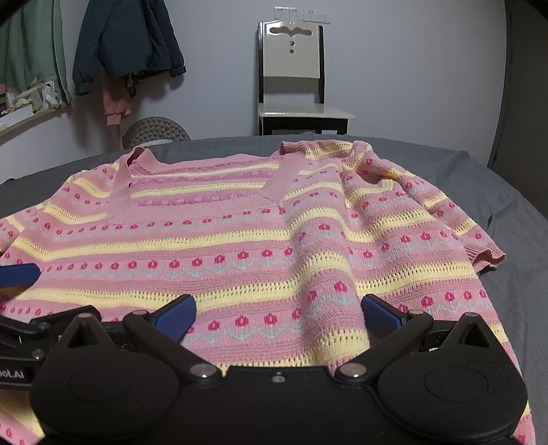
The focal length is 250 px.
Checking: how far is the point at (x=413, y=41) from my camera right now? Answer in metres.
1.146 m
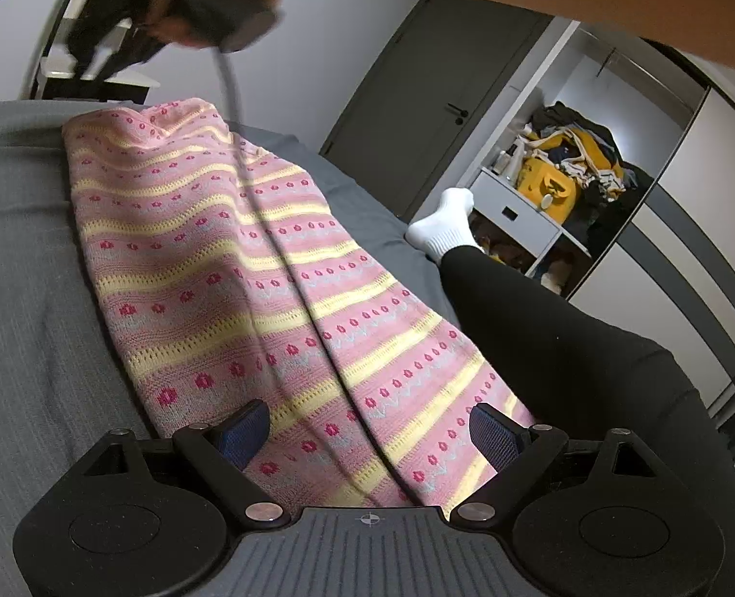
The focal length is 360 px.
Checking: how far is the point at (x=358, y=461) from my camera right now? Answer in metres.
0.144 m
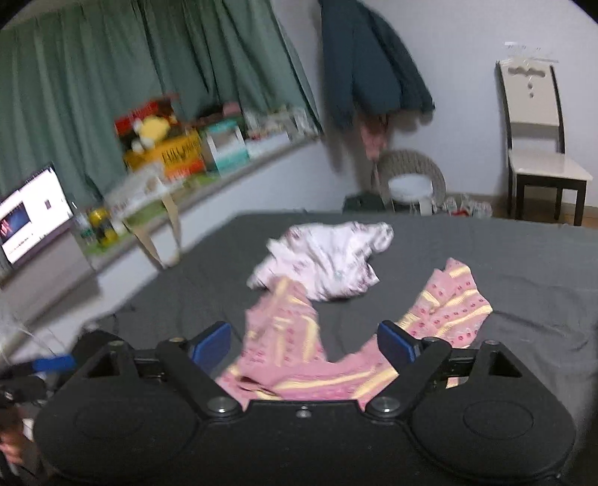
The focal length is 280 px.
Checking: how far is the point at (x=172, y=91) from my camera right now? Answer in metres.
1.278 m
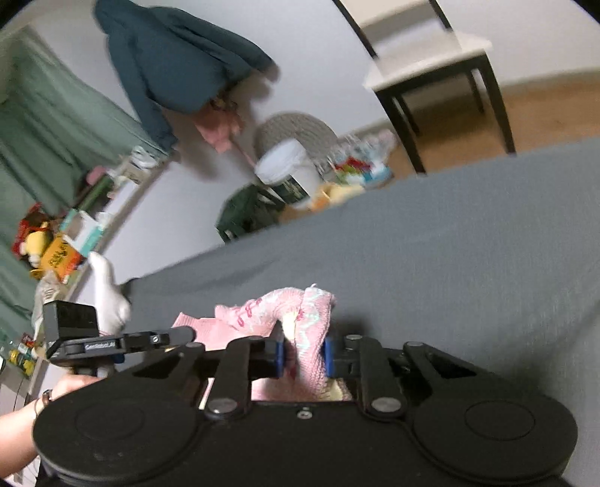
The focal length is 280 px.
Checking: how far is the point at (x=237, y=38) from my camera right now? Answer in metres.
0.895 m
